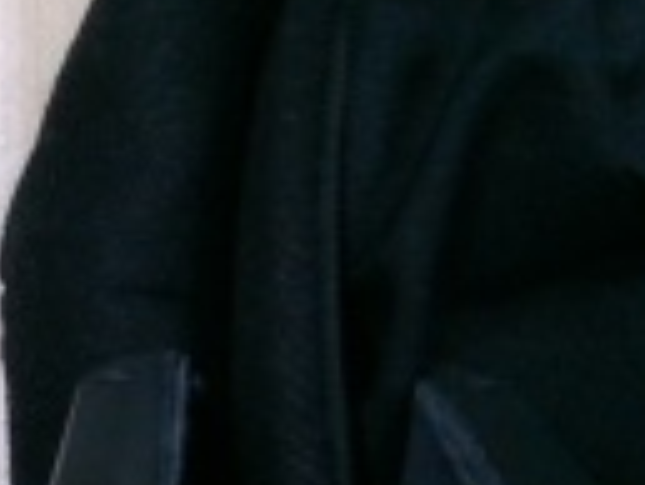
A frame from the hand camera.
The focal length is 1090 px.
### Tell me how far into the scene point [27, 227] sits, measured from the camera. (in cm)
In camera coordinates, point [27, 227] has a depth of 9 centimeters.

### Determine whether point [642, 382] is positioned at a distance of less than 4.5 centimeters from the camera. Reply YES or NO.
NO.

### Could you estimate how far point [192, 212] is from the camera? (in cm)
The distance between the lens and point [192, 212] is 9 centimeters.

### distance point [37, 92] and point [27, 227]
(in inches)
The distance separating point [37, 92] and point [27, 227] is roughly 2 inches.

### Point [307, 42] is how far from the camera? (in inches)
The z-distance from the camera to point [307, 42] is 4 inches.

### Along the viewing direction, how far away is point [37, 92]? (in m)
The distance from the camera to point [37, 92] is 0.14 meters.

